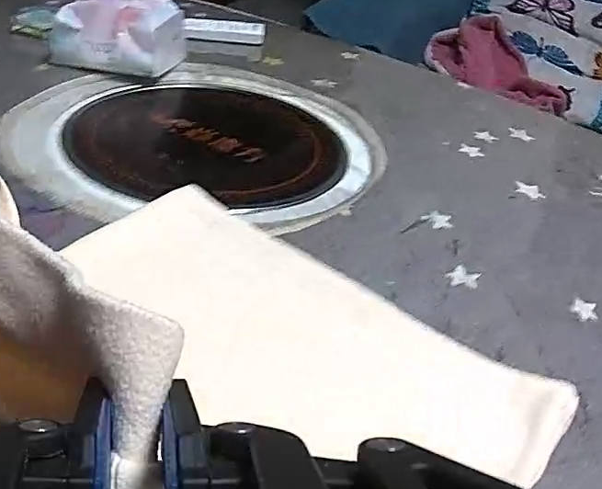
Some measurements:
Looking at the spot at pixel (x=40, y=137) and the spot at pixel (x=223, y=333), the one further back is the spot at pixel (x=40, y=137).
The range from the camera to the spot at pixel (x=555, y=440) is 12.8 inches.
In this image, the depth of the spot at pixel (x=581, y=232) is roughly 20.5 inches.
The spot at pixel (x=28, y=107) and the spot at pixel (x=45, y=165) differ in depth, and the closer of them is the spot at pixel (x=45, y=165).
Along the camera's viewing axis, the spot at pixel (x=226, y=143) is 22.1 inches out.
